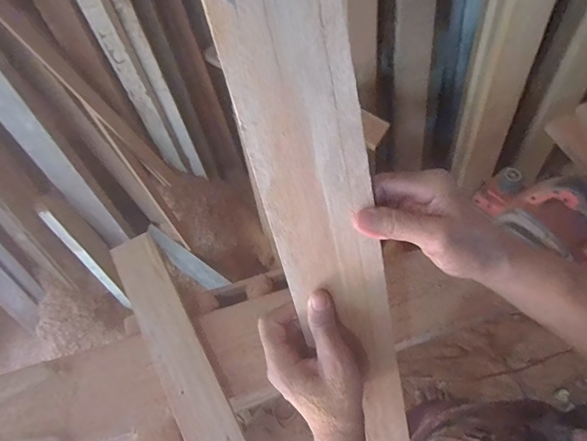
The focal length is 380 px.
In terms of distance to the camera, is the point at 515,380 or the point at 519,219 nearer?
the point at 519,219

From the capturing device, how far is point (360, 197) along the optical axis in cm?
30.4

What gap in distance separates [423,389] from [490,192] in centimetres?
81.7

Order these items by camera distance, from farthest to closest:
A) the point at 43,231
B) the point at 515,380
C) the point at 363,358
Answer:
the point at 515,380 → the point at 43,231 → the point at 363,358

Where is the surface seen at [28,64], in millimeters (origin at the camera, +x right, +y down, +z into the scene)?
(-520, -306, 844)

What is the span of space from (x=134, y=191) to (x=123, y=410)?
64.8 centimetres

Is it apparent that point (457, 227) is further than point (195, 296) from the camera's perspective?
No

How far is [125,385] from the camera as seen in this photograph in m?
0.66

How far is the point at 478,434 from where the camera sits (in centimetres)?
38.3

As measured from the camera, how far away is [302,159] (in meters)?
0.29

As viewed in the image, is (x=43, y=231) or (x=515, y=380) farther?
(x=515, y=380)

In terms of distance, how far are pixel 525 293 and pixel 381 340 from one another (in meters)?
0.14

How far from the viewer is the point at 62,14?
2.788ft

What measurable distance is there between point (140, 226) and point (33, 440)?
2.240 feet

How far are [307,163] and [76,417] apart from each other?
0.62 metres

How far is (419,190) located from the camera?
307 mm

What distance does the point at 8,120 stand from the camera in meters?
0.92

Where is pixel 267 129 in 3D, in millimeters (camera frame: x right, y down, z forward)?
(-16, -63, 280)

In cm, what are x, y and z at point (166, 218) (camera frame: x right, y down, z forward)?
(-36.6, -0.1, 117.5)

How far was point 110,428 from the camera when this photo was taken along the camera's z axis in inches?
25.08

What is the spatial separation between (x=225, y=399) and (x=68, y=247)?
0.74 m

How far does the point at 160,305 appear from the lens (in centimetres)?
69.4

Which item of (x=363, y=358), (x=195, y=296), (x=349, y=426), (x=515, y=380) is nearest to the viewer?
(x=349, y=426)
